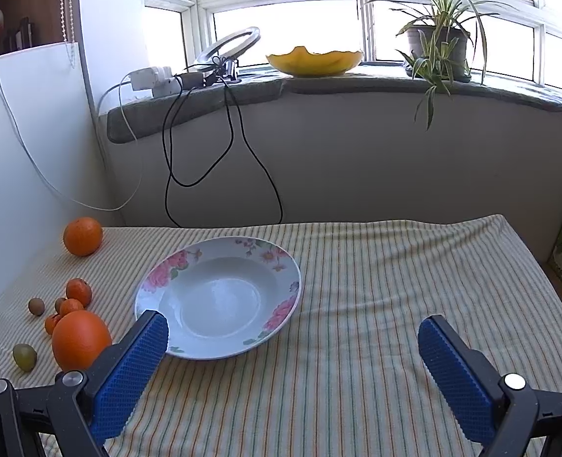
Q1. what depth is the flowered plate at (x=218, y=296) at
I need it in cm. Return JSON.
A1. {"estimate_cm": 31.9}

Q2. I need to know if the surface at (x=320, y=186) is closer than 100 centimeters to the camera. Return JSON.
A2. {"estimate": true}

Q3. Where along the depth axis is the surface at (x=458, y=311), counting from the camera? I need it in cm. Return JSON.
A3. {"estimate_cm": 26.1}

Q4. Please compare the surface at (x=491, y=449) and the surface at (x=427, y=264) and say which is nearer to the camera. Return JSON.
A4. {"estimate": "surface at (x=491, y=449)"}

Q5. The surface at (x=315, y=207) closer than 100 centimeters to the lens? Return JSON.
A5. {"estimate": true}

